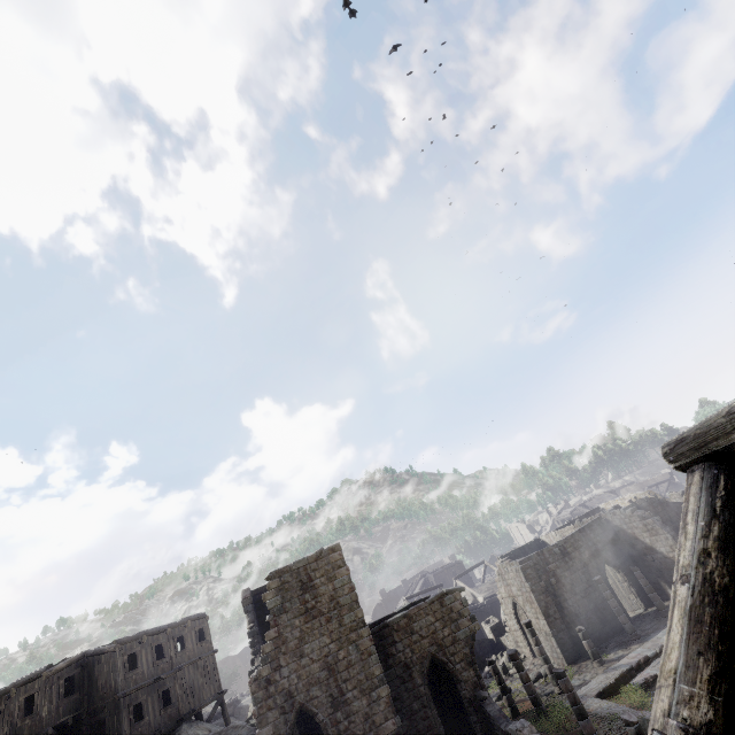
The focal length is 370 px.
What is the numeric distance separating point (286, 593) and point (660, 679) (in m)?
19.7

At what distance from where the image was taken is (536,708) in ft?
60.8

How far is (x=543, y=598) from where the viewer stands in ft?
91.1

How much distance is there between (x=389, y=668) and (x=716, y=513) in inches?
822

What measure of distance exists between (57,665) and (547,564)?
112ft

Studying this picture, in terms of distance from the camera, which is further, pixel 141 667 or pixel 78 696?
pixel 141 667

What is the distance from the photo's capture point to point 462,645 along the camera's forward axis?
1998 cm

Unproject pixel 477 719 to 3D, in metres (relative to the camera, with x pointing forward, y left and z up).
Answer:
(18.34, -5.47, -17.57)

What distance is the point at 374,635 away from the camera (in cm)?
1969

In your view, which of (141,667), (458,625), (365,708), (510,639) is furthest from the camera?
(510,639)

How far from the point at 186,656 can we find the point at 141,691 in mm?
4465

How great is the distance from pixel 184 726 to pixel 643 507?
40.4 m

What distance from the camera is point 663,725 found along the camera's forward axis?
2857 millimetres

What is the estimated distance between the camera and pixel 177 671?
26.4m

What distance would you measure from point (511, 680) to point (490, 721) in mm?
12585

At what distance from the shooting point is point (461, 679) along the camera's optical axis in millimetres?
19125

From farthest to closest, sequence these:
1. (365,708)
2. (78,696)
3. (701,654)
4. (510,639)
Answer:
(510,639) → (78,696) → (365,708) → (701,654)

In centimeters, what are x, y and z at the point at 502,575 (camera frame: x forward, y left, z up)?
(3150, -1157, -1787)

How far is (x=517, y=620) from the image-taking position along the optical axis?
3084 cm

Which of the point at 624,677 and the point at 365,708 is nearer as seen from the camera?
the point at 365,708

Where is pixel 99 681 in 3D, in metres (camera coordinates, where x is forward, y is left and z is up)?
(22.72, 16.58, -19.42)

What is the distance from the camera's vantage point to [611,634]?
27625 mm

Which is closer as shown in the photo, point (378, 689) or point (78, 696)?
point (378, 689)
